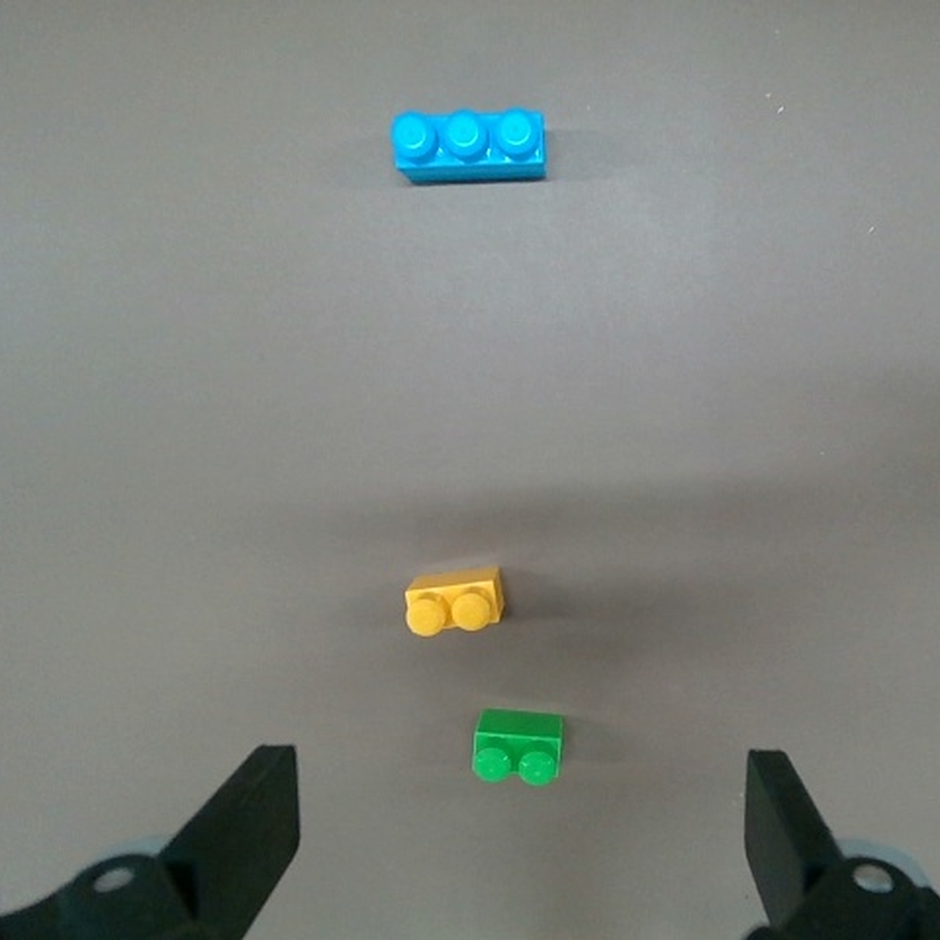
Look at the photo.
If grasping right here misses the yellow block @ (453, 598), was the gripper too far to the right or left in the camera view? right
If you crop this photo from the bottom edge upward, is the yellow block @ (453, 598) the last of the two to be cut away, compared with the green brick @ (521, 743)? yes
